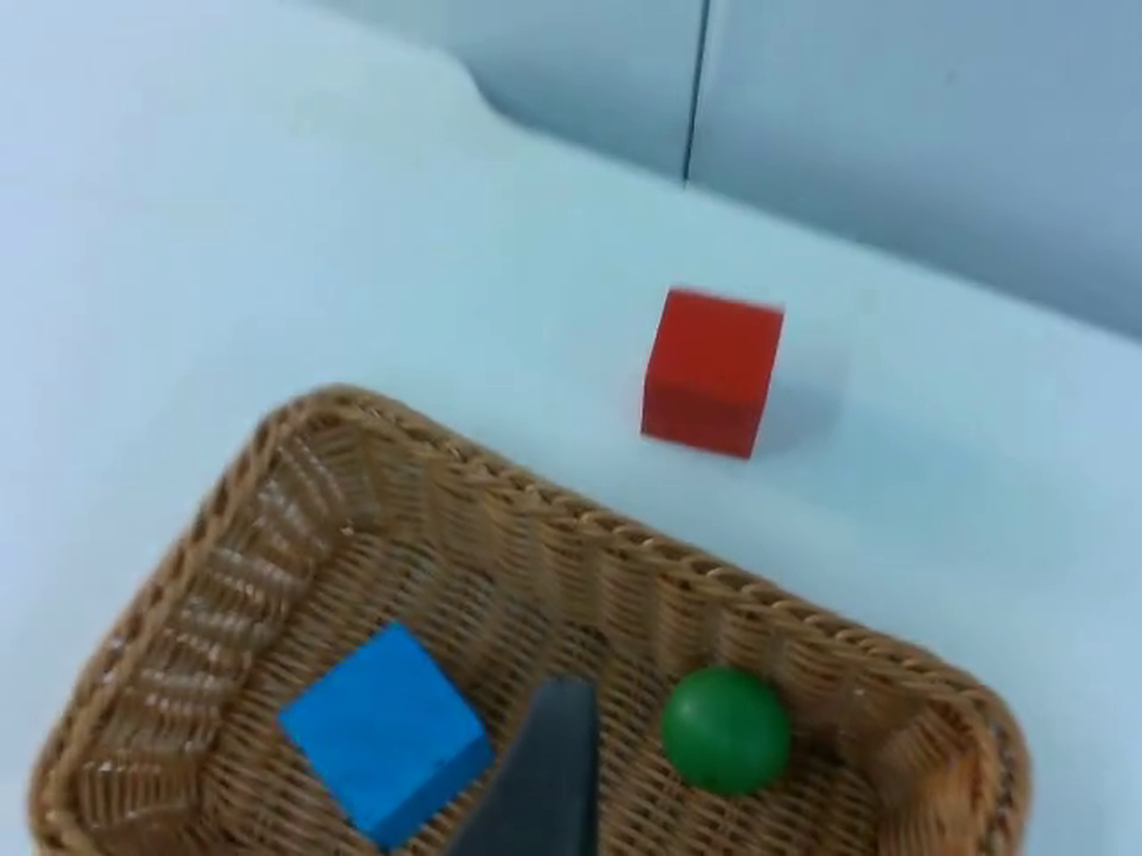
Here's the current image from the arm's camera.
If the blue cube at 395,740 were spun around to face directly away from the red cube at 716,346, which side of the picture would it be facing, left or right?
left

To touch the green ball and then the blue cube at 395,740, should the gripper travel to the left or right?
left

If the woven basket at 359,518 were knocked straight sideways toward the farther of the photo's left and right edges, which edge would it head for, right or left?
right

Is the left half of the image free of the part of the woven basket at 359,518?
no

